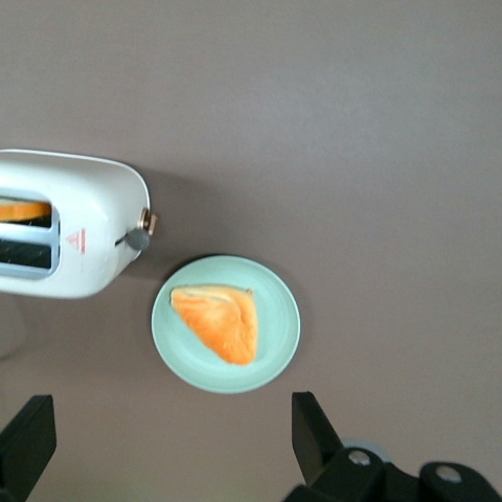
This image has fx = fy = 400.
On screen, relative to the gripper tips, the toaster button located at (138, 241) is higher.
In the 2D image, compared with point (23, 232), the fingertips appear lower.
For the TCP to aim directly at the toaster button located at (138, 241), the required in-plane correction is 57 millimetres left and 31 millimetres up.
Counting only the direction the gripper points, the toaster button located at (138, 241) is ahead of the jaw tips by 266 millimetres.
